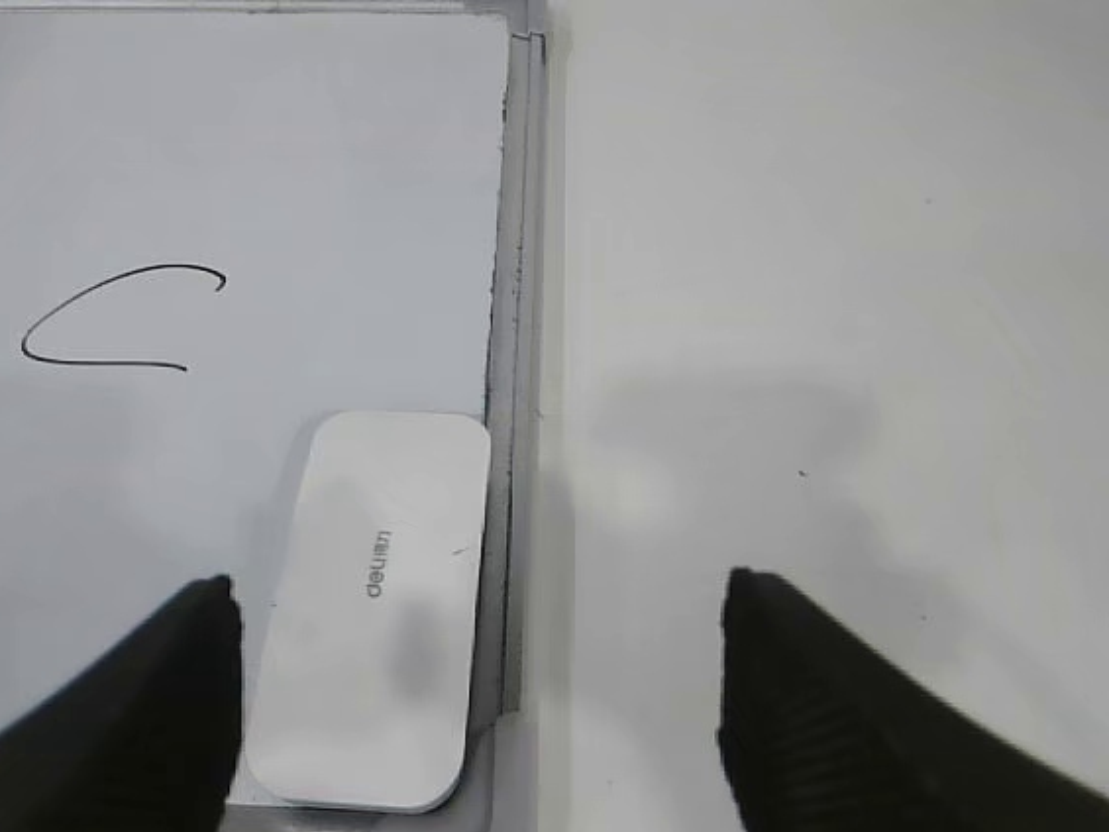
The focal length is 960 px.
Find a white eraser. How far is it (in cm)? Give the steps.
Pixel: (368, 607)
Edge pixels: (273, 598), (476, 618)
Apparent span = √((476 − 273)² + (618 − 598)²) = 204 px
Real span ≈ 6.1 cm
Depth = focal length × real span ÷ apparent span = 960 × 6.1 ÷ 204 = 28.7 cm
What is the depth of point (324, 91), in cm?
47.7
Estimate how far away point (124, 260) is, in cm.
41.3
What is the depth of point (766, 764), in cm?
10.4
